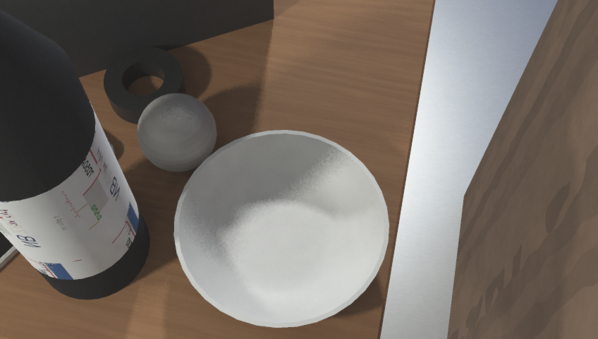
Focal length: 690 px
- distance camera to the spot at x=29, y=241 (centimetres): 37.6
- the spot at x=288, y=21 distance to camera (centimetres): 57.8
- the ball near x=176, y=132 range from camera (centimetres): 46.6
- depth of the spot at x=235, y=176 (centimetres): 49.5
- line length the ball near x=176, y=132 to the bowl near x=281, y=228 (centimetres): 9.8
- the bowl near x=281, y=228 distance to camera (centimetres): 48.4
